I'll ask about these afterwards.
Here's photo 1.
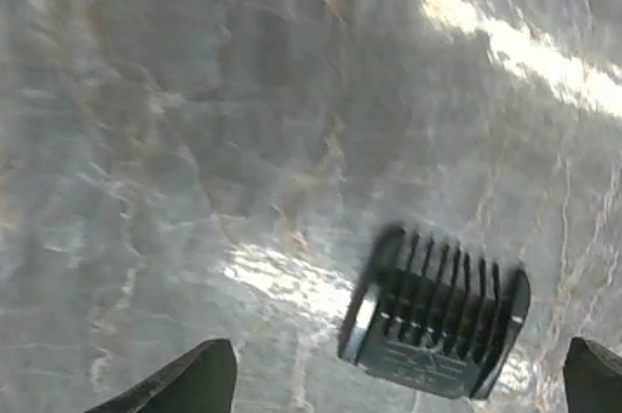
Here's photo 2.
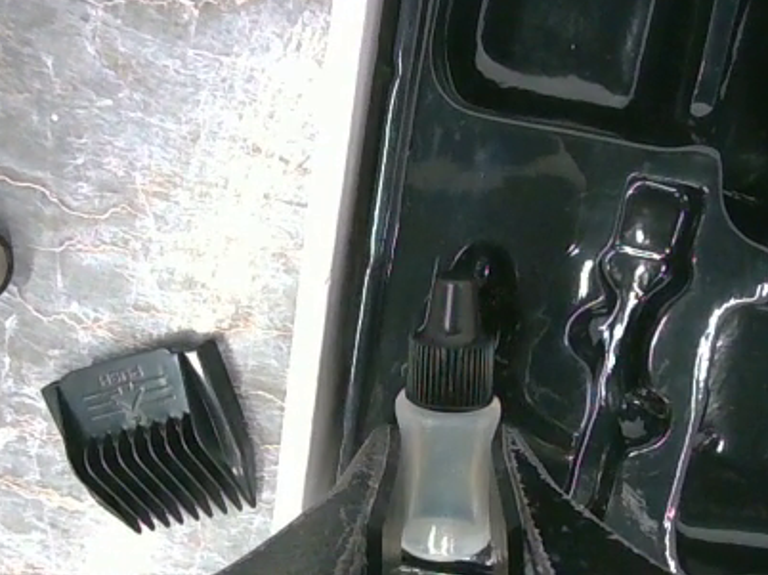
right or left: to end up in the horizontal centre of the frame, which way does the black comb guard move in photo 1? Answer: left
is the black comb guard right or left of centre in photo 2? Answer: left
